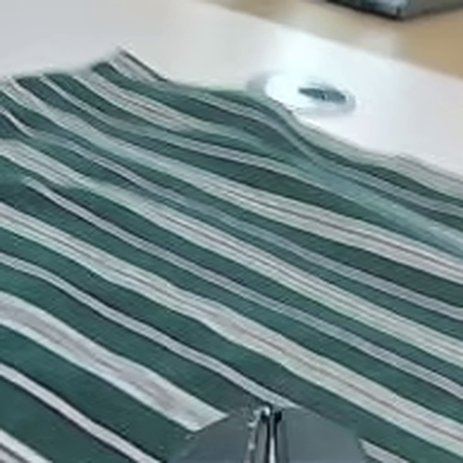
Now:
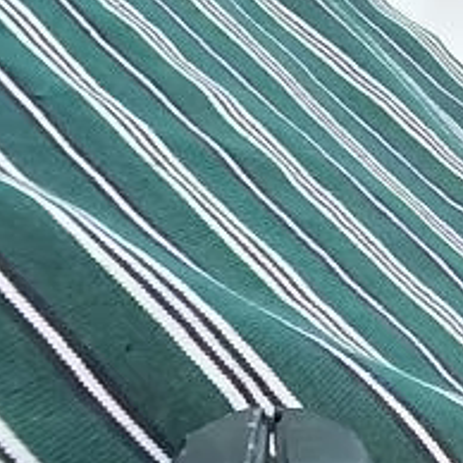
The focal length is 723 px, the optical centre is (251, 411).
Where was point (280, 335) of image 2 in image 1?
out of view
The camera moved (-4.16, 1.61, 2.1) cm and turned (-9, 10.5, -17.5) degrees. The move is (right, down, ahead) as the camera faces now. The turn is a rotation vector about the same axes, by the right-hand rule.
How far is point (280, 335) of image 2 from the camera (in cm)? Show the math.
Same point in image 1: out of view, so can't triangulate
Depth ≈ 12.0 cm
